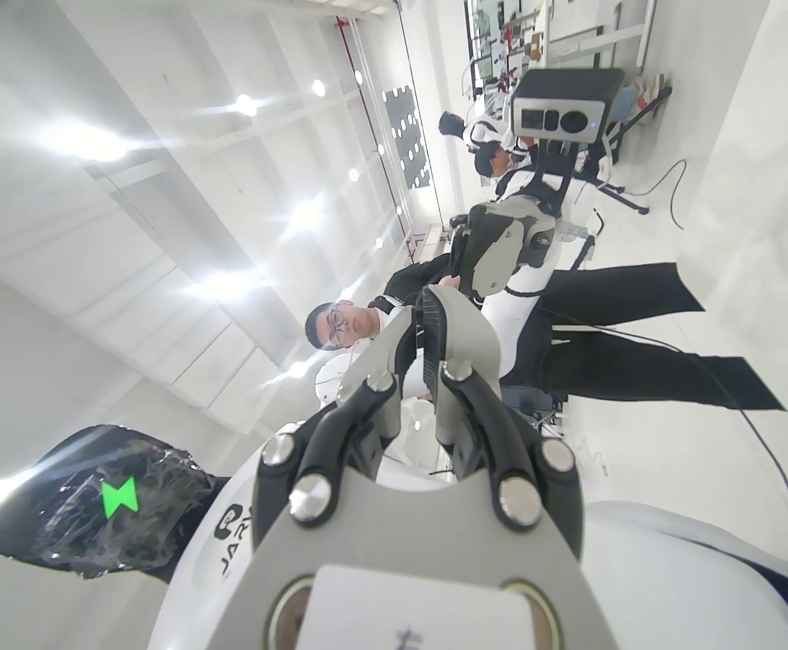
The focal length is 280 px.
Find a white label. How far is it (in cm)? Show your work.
Position in the image: (357, 610)
Endpoints: (308, 607), (529, 607)
Size in the image = 529 − 308 = 221 px
Actual size ≈ 3.7 cm
Distance = focal length × actual size / size in the image = 280 × 3.7 / 221 = 4.7 cm
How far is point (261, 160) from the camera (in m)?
3.985
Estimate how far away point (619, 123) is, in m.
1.960
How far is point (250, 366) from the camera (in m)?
3.849
